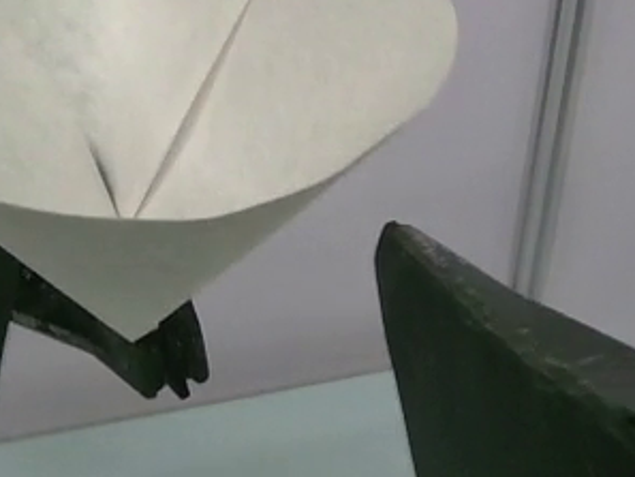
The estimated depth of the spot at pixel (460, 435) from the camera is 0.114m.
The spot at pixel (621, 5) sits 0.837m from the camera.
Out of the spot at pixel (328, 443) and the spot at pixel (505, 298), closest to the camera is the spot at pixel (505, 298).
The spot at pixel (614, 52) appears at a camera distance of 0.860m.
